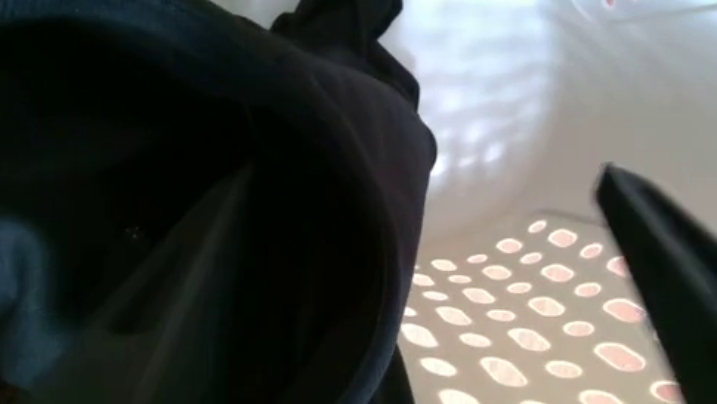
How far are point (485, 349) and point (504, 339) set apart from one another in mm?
17

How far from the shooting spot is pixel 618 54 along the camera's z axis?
15.82 inches

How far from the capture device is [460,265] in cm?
35.4

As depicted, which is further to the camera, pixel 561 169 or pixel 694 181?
pixel 561 169

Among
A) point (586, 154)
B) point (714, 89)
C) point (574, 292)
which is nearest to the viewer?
point (574, 292)

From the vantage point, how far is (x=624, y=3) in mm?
391

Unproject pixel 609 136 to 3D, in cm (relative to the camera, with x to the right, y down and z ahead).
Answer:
(21.4, -5.5, 39.4)

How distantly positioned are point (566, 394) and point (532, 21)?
1.187ft

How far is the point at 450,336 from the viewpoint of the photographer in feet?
0.794

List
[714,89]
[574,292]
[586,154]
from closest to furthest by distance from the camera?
[574,292] → [714,89] → [586,154]

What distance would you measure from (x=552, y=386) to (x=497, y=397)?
0.093ft

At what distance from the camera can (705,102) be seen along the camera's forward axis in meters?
0.325

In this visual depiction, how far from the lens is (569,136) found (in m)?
0.430

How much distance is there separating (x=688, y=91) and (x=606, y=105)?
7.2 centimetres

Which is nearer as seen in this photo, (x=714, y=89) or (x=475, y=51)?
(x=714, y=89)

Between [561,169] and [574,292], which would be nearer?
[574,292]

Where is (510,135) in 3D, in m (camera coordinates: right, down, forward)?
(0.149, -0.065, 0.460)

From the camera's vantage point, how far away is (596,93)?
41.8 cm

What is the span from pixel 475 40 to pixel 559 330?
0.297 metres

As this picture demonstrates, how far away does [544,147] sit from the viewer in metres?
0.449

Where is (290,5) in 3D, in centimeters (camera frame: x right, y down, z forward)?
(-5.8, -17.3, 42.9)

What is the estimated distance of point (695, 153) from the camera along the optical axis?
0.321m

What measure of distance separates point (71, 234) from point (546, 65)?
0.431 m
